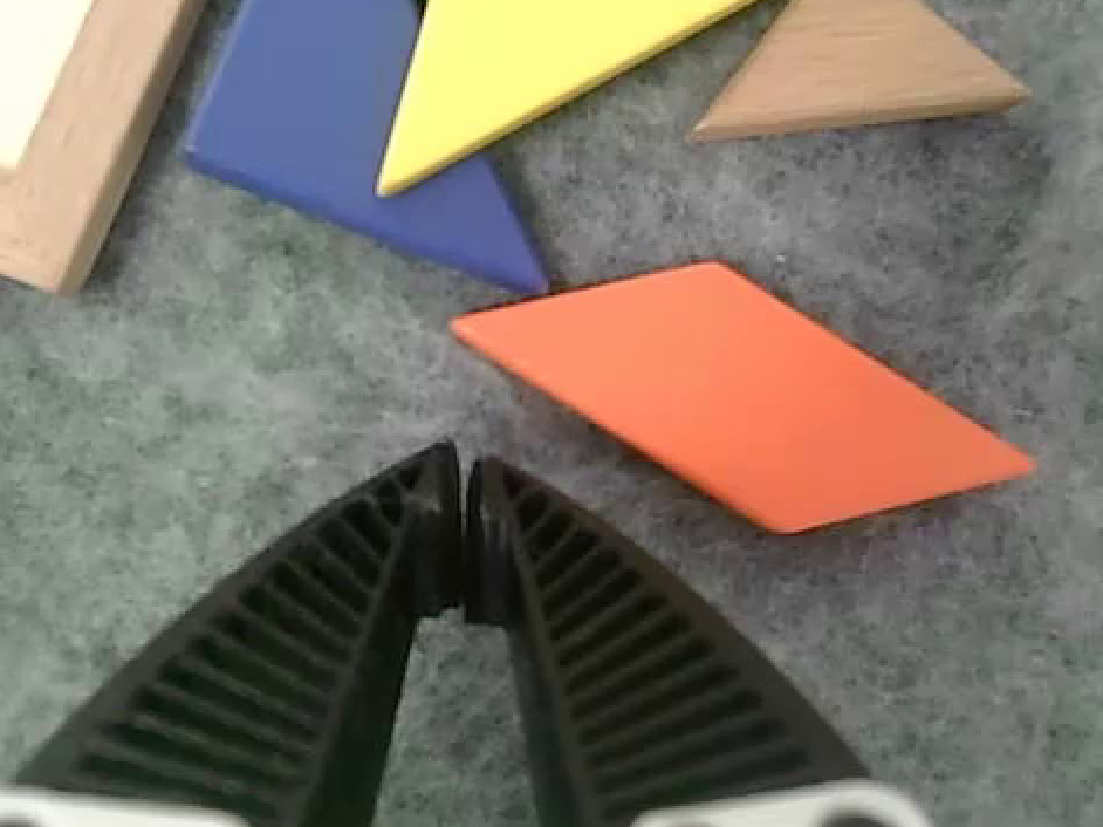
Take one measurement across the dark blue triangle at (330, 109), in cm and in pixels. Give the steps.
Physical span ≈ 2.6 cm
Endpoints: (203, 172), (403, 74)
Apparent span = √((403 - 203)² + (172 - 74)²) = 223 px
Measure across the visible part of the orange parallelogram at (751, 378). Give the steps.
Physical span ≈ 2.5 cm
Endpoints: (689, 479), (794, 310)
Apparent span = √((794 - 689)² + (479 - 310)²) = 199 px
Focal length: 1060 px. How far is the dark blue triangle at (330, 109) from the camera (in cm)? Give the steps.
Distance from the camera = focal length · physical span / apparent span = 1060 · 2.6 / 223 = 12.4 cm
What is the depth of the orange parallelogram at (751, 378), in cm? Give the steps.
Distance from the camera = focal length · physical span / apparent span = 1060 · 2.5 / 199 = 13.3 cm
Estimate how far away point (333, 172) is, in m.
0.127
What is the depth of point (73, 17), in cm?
12.8
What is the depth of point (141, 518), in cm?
12.9
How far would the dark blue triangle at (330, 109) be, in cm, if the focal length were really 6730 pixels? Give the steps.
Distance from the camera = focal length · physical span / apparent span = 6730 · 2.6 / 223 = 78.5 cm
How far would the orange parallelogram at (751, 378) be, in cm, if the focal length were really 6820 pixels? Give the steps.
Distance from the camera = focal length · physical span / apparent span = 6820 · 2.5 / 199 = 85.7 cm
